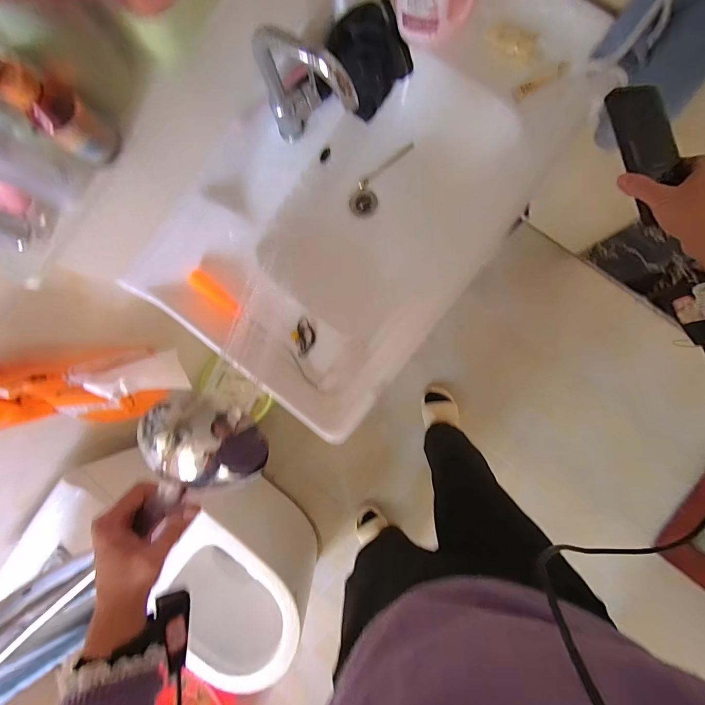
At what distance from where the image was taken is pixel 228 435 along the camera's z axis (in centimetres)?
29.1

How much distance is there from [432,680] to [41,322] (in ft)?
2.277

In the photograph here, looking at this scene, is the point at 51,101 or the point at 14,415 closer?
the point at 51,101

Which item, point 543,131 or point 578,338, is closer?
point 543,131

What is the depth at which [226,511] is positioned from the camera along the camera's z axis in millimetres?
967

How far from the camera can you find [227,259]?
0.661 metres

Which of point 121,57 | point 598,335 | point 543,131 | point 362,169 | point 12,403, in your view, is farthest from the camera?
point 598,335

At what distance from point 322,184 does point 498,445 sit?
976 millimetres

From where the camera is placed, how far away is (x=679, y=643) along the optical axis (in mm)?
901

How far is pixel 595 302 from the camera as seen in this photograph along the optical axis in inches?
44.19

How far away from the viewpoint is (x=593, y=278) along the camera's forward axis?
114.2cm

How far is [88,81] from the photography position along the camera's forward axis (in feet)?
1.078

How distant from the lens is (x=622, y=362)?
1063 millimetres

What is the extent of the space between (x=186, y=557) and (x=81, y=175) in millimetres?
927

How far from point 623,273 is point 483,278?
1.520 feet

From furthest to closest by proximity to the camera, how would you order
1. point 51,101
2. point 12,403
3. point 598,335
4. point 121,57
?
point 598,335, point 12,403, point 121,57, point 51,101

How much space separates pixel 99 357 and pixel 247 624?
3.122 ft

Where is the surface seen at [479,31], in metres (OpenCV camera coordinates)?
(0.207, -0.521, 0.585)

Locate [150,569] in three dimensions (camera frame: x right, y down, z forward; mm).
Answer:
(-185, 198, 330)

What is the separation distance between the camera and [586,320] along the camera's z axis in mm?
1119

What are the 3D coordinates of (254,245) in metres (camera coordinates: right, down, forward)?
(-0.188, -0.205, 0.692)

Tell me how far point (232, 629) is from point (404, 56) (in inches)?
60.22
